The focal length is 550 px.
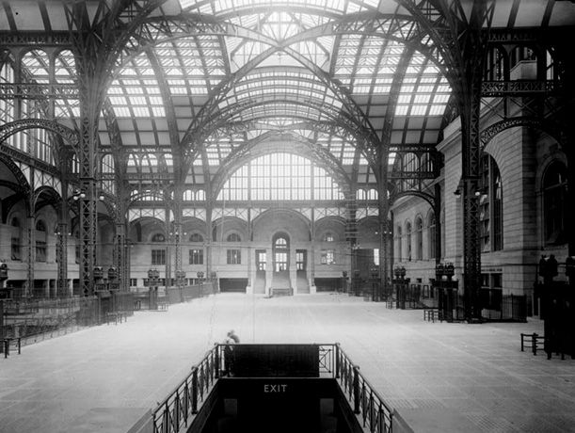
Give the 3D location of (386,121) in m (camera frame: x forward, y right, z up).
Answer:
(41.56, 7.48, 7.16)

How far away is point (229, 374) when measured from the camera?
49.8ft

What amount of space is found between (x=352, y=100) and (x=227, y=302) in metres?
18.4

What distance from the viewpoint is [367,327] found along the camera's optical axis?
2411 cm

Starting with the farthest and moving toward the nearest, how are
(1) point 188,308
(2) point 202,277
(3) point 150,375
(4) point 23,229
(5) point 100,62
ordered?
(2) point 202,277
(4) point 23,229
(1) point 188,308
(5) point 100,62
(3) point 150,375

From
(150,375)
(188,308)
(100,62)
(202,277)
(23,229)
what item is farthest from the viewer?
(202,277)

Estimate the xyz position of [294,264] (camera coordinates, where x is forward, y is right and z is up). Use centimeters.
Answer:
(6200, 74, -548)

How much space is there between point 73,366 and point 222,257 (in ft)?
157

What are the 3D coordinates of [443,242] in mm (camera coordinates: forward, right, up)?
(43219, 12303, -2038)

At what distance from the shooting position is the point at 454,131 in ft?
127

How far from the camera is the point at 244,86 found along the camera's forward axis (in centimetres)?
4584

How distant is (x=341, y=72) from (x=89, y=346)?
97.9ft

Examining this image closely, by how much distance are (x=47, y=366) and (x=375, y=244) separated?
2015 inches

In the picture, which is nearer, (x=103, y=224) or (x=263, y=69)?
(x=263, y=69)

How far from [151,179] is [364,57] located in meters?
19.6

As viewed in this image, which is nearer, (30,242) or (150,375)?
(150,375)

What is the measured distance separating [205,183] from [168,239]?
8124 millimetres

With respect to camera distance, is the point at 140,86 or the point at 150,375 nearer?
the point at 150,375

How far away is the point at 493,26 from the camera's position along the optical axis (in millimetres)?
25031

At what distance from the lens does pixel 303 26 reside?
3161cm

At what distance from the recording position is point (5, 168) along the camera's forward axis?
38.6 metres

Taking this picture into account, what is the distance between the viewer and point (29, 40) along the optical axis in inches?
933

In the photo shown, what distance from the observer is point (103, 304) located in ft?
83.5
